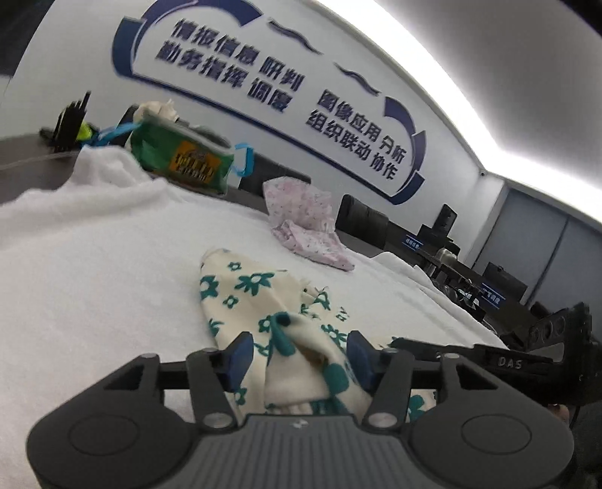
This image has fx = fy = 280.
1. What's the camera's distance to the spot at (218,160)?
Somewhere near 65.6 cm.
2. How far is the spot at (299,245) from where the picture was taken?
Around 52.8 cm.
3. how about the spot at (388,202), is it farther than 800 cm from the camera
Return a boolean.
False
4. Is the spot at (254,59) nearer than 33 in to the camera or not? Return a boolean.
False
